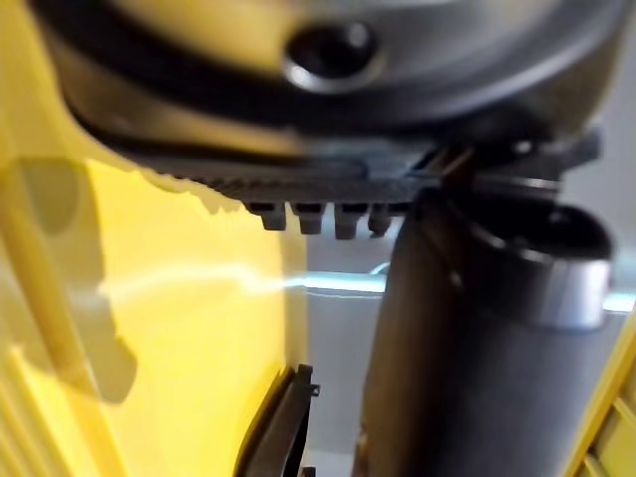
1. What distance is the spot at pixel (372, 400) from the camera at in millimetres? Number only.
72
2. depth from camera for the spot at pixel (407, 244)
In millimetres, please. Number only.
62
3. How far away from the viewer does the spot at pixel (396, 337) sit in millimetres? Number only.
64
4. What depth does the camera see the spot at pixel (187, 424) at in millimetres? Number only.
159
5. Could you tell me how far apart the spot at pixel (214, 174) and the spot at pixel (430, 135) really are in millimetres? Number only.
45
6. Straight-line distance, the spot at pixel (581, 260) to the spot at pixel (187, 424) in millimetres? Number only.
186
